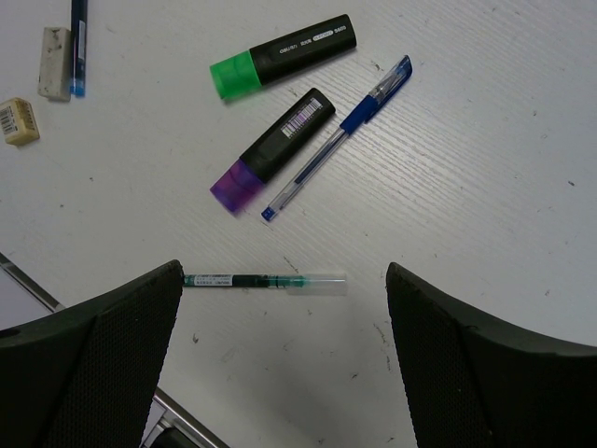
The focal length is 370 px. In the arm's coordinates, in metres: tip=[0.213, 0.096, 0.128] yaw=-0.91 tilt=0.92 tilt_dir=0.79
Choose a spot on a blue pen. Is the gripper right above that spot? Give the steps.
Blue pen: pixel (401, 72)
Where the gripper would land: (316, 255)
Gap right in the image ≈ 0.059 m
Gap up in the image ≈ 0.126 m
Image right, in the arm's axes = (cos(yaw), sin(yaw)) = (cos(-0.91), sin(-0.91)) = (0.614, -0.790)
Image up, in the arm's axes = (-sin(yaw), cos(yaw)) = (0.790, 0.614)
Move = gap right · image right + gap up · image up = 0.059 · (0.614, -0.790) + 0.126 · (0.790, 0.614) = (0.136, 0.031) m
New position = tip + move = (0.213, 0.096) + (0.136, 0.031) = (0.349, 0.127) m
Distance to move = √(0.136² + 0.031²) = 0.139 m
Lined up (within 0.02 m)? 0.139 ≥ 0.02, so no
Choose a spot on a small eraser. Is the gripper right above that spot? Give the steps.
Small eraser: pixel (54, 65)
Where the gripper would land: (316, 255)
Gap right in the image ≈ -0.209 m
Gap up in the image ≈ 0.147 m
Image right, in the arm's axes = (cos(yaw), sin(yaw)) = (cos(-0.91), sin(-0.91)) = (0.614, -0.790)
Image up, in the arm's axes = (-sin(yaw), cos(yaw)) = (0.790, 0.614)
Move = gap right · image right + gap up · image up = -0.209 · (0.614, -0.790) + 0.147 · (0.790, 0.614) = (-0.012, 0.255) m
New position = tip + move = (0.213, 0.096) + (-0.012, 0.255) = (0.201, 0.351) m
Distance to move = √((-0.012)² + 0.255²) = 0.255 m
Lined up (within 0.02 m)? 0.255 ≥ 0.02, so no
